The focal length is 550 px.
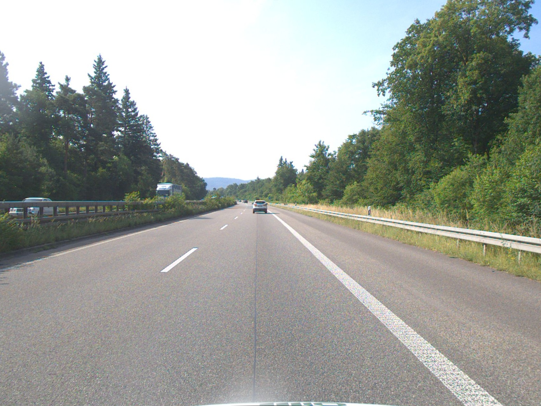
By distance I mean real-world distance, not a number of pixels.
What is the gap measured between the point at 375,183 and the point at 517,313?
63327 mm

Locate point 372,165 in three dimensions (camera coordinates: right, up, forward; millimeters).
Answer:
(13055, 4595, 70140)

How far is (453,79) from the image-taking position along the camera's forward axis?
206 ft

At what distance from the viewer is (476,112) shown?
60811mm

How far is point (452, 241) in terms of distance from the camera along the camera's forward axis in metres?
17.0

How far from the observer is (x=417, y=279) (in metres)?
10.6

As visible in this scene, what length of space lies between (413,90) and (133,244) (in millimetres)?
48811

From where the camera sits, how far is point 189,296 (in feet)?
27.8

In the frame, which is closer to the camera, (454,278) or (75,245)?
(454,278)

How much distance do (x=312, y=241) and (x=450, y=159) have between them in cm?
4555

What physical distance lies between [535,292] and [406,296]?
7.77 feet

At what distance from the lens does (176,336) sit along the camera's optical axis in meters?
6.19

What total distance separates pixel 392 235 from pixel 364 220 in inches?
352

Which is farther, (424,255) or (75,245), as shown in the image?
(75,245)

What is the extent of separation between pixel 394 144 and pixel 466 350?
203 feet

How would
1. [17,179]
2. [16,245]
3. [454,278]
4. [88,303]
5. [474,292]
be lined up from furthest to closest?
[17,179] > [16,245] > [454,278] > [474,292] > [88,303]

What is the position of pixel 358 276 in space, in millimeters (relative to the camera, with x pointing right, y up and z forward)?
(1773, -1419, 11026)

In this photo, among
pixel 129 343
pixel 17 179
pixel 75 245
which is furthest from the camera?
pixel 17 179

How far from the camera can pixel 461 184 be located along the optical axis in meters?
47.7

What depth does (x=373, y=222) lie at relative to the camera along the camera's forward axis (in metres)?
27.9

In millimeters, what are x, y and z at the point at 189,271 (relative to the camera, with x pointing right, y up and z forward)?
(-1723, -1391, 11615)

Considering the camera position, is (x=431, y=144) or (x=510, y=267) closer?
(x=510, y=267)

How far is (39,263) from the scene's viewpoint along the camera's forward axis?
12968mm
